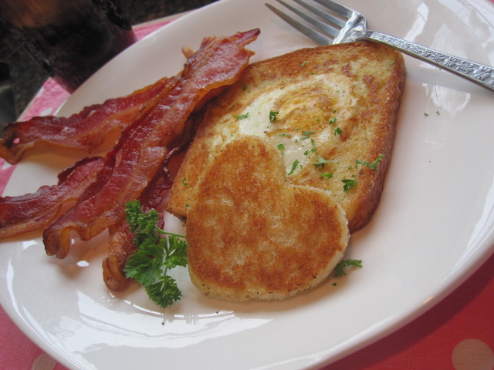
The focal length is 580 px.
Set the gripper width for the bacon strip at <148, 141>: how wide is it?
a: 1 inch b: 2 inches
Answer: a
What gripper opening do I need for the parsley sprig at <154, 255>?
a: 2 inches b: 1 inch
Answer: b
The golden brown toast at <310, 122> and the bacon strip at <148, 141>: which is further from the camera?
a: the golden brown toast b: the bacon strip
Answer: b
